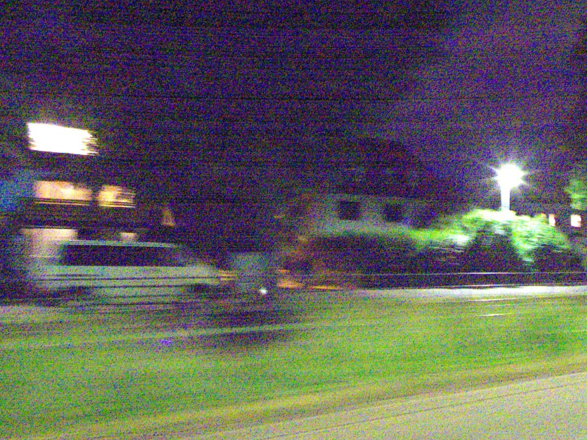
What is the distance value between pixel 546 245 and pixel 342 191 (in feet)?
45.3

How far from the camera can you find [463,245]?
26.0 m

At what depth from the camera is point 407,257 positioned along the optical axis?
82.1 ft

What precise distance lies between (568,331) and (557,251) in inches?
995

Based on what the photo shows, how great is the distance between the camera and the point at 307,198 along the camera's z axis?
35.1 metres

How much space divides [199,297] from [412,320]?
337 inches

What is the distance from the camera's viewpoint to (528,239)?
92.7 feet

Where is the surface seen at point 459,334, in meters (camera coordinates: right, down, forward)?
(2.15, 1.43, 6.23)

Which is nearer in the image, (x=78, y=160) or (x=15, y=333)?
(x=15, y=333)

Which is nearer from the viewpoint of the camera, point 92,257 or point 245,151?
point 92,257

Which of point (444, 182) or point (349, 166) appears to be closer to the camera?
point (349, 166)

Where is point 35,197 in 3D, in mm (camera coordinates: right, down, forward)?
(-12782, -1000, 26763)

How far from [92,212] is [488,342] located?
25360 millimetres

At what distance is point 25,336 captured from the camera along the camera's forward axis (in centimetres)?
869

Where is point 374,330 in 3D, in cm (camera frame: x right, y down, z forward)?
(97, 127, 585)

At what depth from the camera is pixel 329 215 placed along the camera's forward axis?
113 feet

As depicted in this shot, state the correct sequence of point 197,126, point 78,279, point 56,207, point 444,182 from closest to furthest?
point 78,279 → point 197,126 → point 56,207 → point 444,182

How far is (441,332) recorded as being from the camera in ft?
19.8

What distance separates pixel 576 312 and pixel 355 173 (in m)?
28.8

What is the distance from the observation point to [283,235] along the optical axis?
2200cm

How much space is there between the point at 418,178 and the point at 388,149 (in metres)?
3.73

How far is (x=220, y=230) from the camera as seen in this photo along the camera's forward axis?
20.9 meters

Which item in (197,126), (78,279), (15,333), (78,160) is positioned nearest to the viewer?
(15,333)
